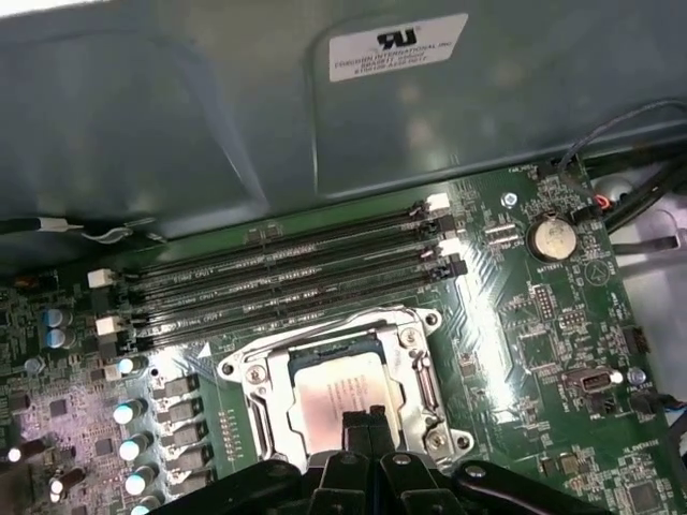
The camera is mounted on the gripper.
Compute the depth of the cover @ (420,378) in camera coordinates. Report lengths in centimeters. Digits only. 18.6
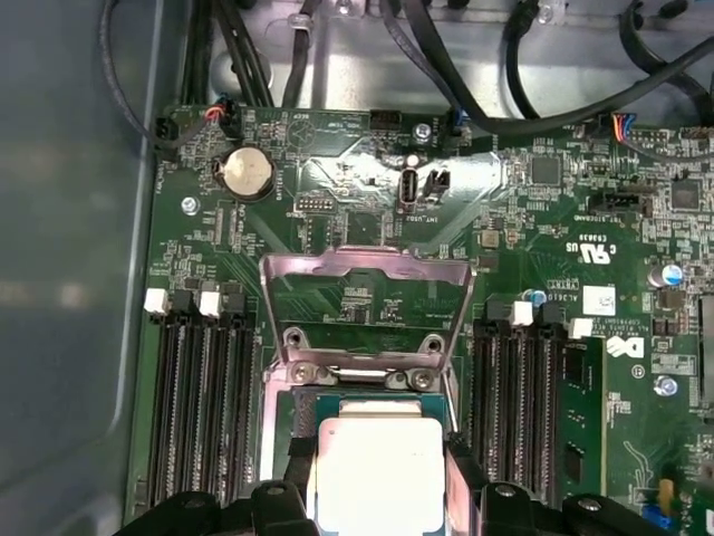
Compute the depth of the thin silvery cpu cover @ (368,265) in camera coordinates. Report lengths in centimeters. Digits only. 18.0
